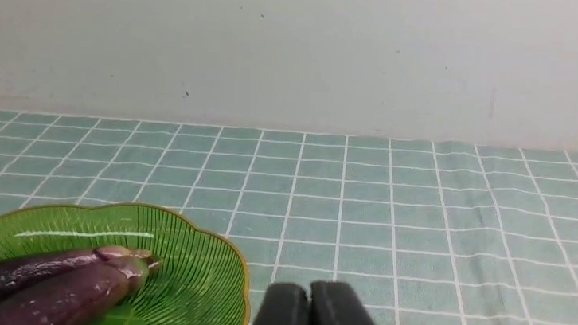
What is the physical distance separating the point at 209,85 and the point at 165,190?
0.178 m

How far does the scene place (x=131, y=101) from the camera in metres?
0.848

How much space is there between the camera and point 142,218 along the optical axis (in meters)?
0.572

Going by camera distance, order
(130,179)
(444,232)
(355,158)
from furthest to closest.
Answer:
(355,158), (130,179), (444,232)

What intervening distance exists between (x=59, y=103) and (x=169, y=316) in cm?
43.0

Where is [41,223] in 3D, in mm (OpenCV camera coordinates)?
(-192, 47, 563)

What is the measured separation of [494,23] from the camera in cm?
75.0

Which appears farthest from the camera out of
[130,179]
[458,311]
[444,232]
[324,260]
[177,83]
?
[177,83]

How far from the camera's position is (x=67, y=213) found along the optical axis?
1.878 ft

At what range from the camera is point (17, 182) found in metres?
0.701

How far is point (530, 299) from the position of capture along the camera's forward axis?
556 mm

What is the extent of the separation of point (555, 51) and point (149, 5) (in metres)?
0.437

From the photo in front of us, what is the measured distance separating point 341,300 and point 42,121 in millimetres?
782

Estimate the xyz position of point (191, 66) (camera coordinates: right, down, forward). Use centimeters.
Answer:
(-11.1, -10.9, 81.8)

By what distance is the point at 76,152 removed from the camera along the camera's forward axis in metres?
0.764

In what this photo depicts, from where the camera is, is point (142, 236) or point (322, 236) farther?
point (322, 236)

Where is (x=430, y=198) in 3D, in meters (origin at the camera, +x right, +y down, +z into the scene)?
(0.136, 0.035, 0.695)

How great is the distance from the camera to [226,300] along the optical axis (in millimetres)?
508

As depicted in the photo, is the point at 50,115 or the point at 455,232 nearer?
the point at 455,232

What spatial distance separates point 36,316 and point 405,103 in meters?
0.481

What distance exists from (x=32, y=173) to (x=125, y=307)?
0.255 meters

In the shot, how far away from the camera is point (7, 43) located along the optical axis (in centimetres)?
83.4
